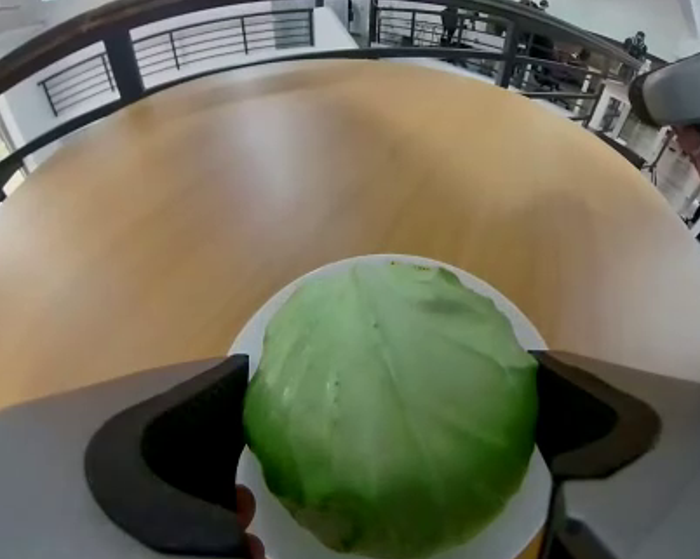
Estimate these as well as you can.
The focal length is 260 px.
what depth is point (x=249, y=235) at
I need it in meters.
0.171 meters
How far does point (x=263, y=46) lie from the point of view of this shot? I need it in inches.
165.3 inches
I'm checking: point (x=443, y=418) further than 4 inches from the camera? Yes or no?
no
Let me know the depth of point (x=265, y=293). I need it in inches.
5.7 inches
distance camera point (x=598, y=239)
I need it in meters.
0.152 meters
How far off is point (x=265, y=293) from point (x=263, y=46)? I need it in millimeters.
6655 millimeters
